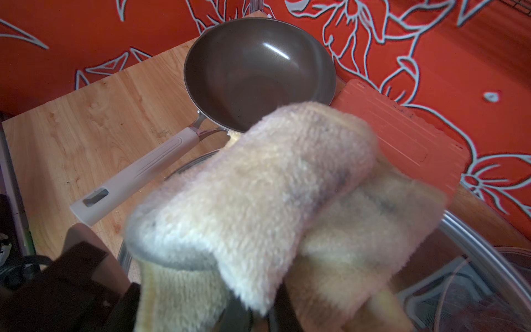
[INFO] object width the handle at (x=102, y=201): 3 centimetres
